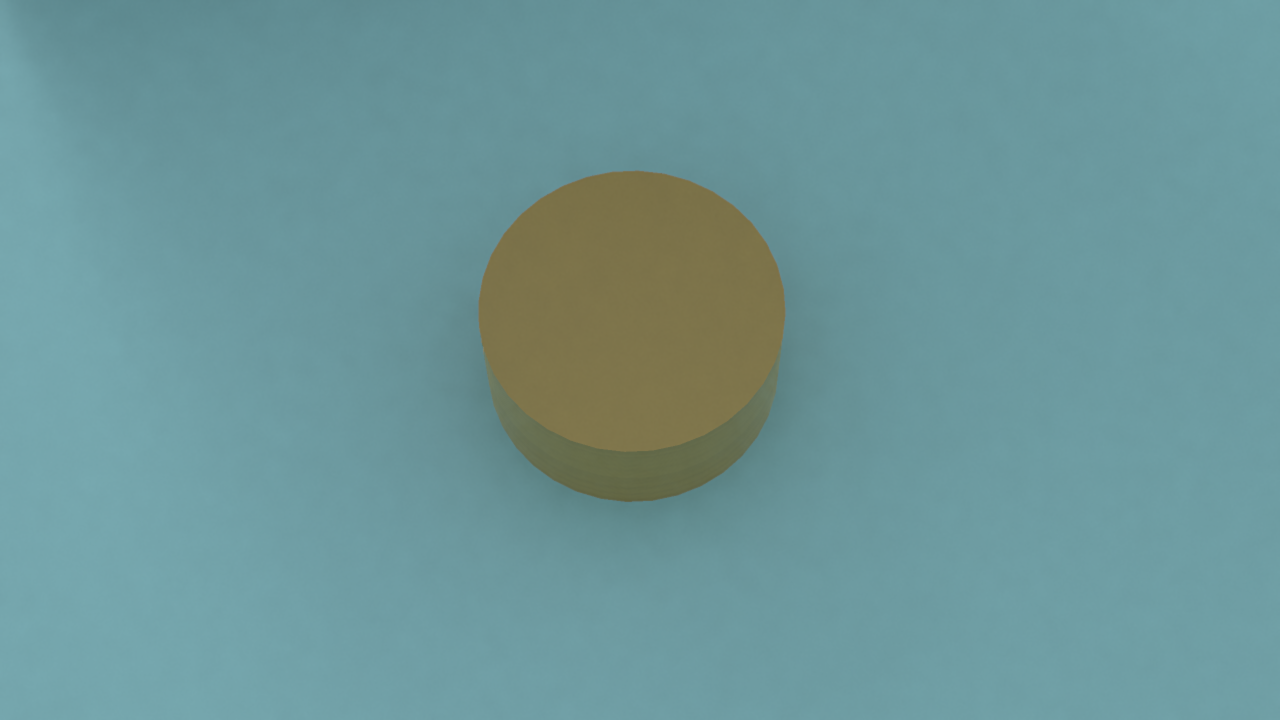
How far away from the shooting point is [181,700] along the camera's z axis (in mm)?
325

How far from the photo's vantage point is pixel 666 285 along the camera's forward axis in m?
0.326

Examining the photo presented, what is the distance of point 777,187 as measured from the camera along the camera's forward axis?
355 mm

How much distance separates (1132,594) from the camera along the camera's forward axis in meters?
0.330

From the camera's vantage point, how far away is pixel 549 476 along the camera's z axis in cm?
33.7

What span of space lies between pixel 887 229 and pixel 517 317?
6.3 centimetres

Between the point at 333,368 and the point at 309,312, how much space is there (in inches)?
0.39

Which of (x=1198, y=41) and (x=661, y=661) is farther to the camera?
(x=1198, y=41)

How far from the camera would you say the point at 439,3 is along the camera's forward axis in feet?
1.208

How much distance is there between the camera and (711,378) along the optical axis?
1.051ft

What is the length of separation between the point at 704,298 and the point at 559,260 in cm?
2.1

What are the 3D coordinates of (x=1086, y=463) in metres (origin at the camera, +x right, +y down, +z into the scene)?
(0.065, 0.015, 0.338)

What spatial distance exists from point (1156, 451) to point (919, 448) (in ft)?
0.114

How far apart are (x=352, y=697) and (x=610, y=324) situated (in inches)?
2.51

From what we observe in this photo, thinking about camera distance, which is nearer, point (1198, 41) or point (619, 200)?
point (619, 200)

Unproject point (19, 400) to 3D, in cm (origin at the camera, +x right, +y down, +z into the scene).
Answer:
(-9.2, 0.6, 34.2)

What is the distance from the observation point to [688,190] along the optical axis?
0.332 m

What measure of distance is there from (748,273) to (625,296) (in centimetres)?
1.8

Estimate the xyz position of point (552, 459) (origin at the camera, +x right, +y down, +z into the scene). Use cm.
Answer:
(-1.2, 1.4, 32.9)

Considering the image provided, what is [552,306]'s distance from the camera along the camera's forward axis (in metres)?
0.325
